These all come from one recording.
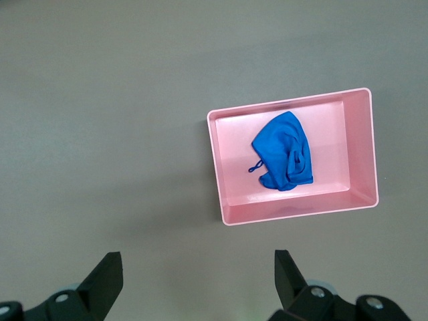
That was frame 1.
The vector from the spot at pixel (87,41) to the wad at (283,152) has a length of 20.8 inches.
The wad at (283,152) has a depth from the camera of 23.4 inches.
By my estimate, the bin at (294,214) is 21.6 inches from the camera.
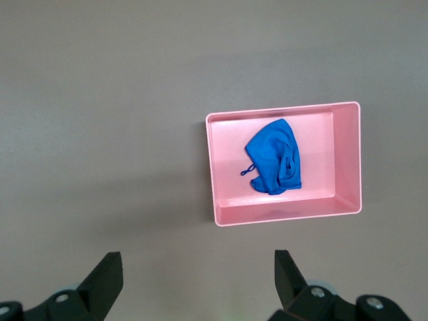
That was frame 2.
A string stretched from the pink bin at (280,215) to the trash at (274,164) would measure 4.8 inches.
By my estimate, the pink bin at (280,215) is 23.1 inches from the camera.
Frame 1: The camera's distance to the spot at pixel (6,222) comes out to 26.6 inches.
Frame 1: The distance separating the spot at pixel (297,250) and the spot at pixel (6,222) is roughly 29.9 inches.
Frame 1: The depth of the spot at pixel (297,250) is 25.5 inches.
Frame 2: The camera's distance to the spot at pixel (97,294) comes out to 4.7 inches.
